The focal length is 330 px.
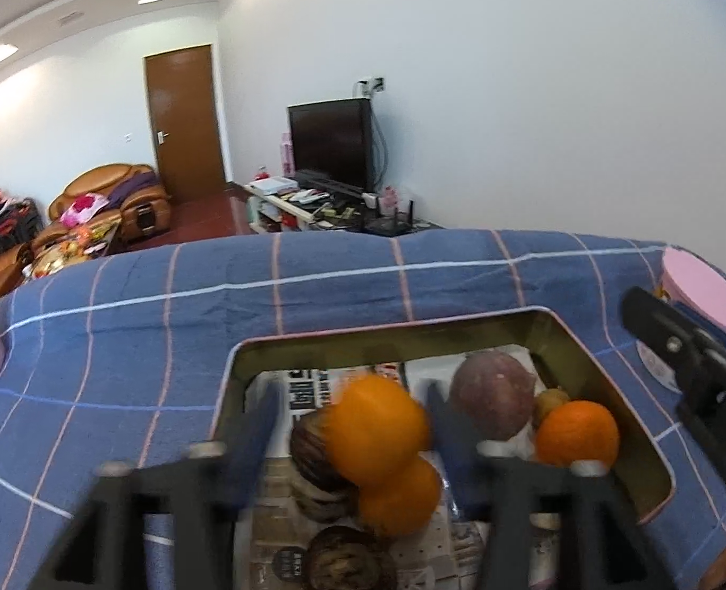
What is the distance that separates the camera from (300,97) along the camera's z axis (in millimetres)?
1869

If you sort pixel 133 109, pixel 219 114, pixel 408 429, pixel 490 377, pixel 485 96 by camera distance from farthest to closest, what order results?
1. pixel 219 114
2. pixel 133 109
3. pixel 485 96
4. pixel 490 377
5. pixel 408 429

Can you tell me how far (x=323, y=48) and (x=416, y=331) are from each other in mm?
1982

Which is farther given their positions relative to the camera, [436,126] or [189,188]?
[189,188]

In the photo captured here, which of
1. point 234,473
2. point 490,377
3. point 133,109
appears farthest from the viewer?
point 133,109

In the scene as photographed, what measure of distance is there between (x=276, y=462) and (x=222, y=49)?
436.7cm

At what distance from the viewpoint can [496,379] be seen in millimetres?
144

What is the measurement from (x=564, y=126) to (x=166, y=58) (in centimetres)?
422.3

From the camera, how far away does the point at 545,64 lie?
70.0 cm

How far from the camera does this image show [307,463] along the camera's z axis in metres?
0.108

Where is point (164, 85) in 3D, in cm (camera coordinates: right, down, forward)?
(-234.8, -256.4, 277.6)

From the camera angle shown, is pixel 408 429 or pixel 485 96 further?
pixel 485 96

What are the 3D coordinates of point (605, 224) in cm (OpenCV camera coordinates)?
(72.4, -21.5, 75.7)

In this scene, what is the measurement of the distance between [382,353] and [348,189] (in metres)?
1.425

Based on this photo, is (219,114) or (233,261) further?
(219,114)

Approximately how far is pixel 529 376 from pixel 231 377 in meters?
0.152

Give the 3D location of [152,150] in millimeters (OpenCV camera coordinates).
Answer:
(-2523, -1780, 3047)

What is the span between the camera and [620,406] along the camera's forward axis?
121 mm

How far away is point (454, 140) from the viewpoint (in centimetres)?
112.0

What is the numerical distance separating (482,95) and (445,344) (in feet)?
3.636

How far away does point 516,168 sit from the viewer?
3.144ft

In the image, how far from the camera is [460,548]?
11.0cm

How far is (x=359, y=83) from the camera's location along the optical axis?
1.360m
